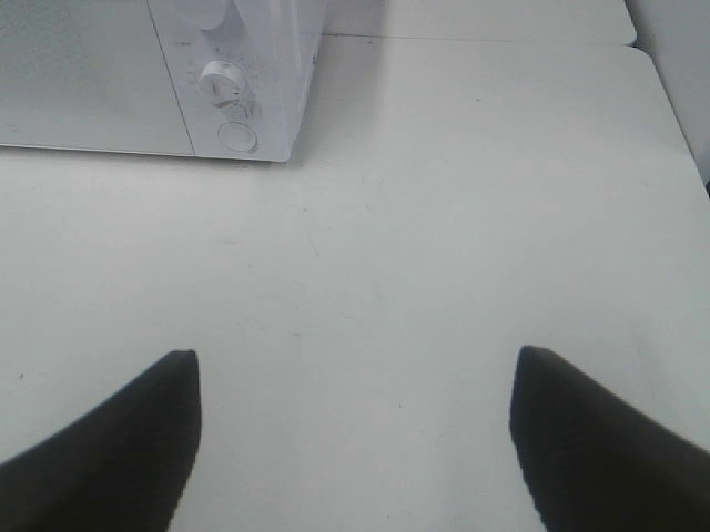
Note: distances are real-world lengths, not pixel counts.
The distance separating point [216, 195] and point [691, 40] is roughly 20.2 in.
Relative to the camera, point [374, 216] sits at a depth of 20.3 in.
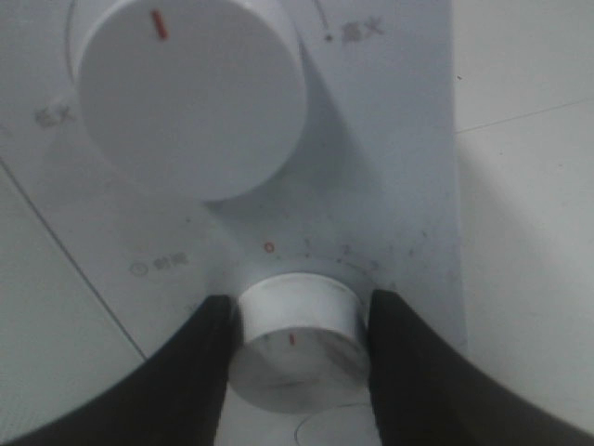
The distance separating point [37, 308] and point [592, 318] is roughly 9.4 in.
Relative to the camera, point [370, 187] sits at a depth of 4.1 in.
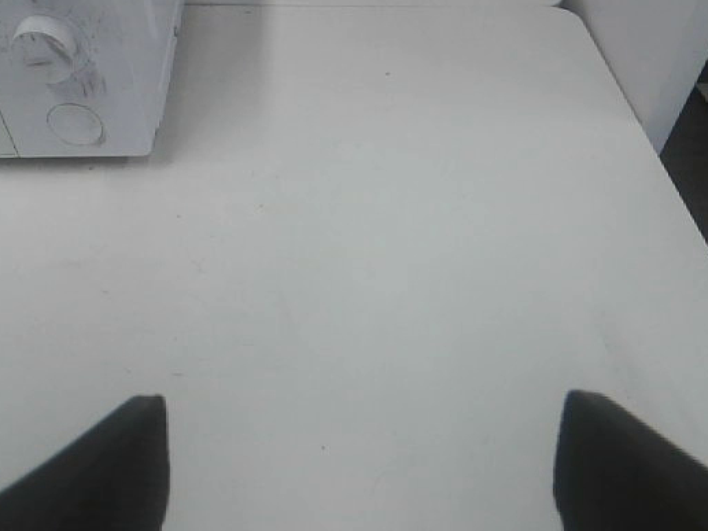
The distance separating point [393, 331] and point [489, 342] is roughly 2.4 in.
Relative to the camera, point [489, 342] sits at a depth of 17.1 in.
